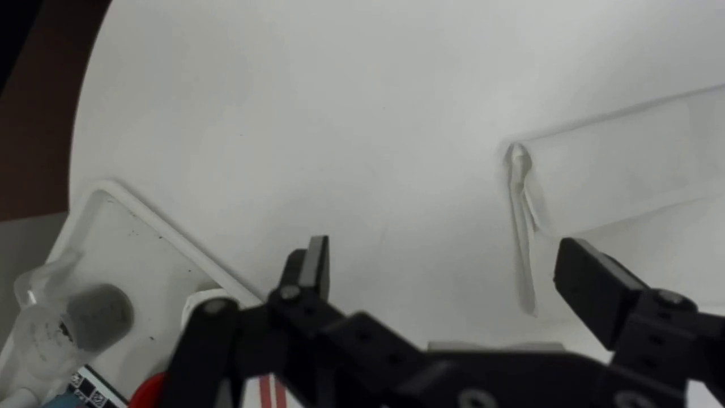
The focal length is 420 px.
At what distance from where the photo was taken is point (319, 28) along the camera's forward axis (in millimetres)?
416

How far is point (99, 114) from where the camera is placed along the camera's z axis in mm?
473

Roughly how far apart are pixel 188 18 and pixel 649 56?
44.7cm

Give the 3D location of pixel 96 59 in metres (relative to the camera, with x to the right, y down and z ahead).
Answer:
(-0.302, -0.165, 0.470)

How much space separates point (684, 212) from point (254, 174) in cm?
40.3

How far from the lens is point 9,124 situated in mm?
961

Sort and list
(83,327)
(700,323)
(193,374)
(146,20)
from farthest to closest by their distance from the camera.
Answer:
1. (146,20)
2. (83,327)
3. (700,323)
4. (193,374)

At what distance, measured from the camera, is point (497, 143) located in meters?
0.390

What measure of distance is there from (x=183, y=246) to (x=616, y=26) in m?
0.459

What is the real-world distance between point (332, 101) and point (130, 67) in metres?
0.236

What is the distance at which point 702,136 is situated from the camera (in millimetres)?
346

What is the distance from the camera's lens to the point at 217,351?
3.67 inches

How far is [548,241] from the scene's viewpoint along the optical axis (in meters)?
0.380

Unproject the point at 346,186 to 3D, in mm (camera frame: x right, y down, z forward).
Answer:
(-18, -20, 422)

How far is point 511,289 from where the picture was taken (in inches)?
15.69

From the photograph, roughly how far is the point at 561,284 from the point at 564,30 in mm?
300

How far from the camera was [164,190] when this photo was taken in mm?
458

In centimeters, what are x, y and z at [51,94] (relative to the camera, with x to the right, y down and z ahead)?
(-75.4, -26.7, 100.4)

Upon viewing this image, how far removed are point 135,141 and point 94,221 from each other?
0.101 m

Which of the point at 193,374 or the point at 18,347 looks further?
the point at 18,347

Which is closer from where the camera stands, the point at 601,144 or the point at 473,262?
the point at 601,144

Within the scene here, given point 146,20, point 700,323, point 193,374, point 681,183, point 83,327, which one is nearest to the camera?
point 193,374

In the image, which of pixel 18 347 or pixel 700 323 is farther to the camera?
pixel 18 347
